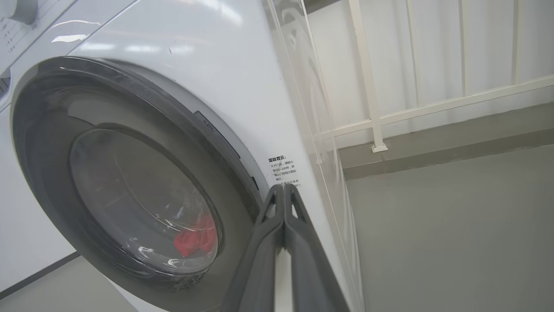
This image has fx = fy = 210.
### I want to know how far the white railing near column 372, row 86 is from the camera. Reply in plain English.
Measured from the camera, the white railing near column 372, row 86 is 0.903 metres away.

### What's the straight distance from the surface at column 186, row 76 over to the white railing near column 372, row 86? Reply in plain English.
distance from the surface at column 186, row 76 to the white railing near column 372, row 86 is roughly 0.873 metres

### Let me know whether the surface at column 361, row 149 is farther from the camera than 0.5 metres.
Yep.

### how far away is the surface at column 346, row 87 from the camera in this shot
Reply in plain English.
From the viewpoint of this photo, the surface at column 346, row 87 is 0.965 metres away.

### What's the z-distance of the surface at column 186, row 76 from the camera? Reply in plain English.
From the lens, the surface at column 186, row 76 is about 0.227 metres away.

### Is the surface at column 492, row 66 nearer the camera than the surface at column 81, row 150, or is it the reverse? Reply in plain English.
When the surface at column 492, row 66 and the surface at column 81, row 150 are compared by distance to the camera, the closer is the surface at column 81, row 150.

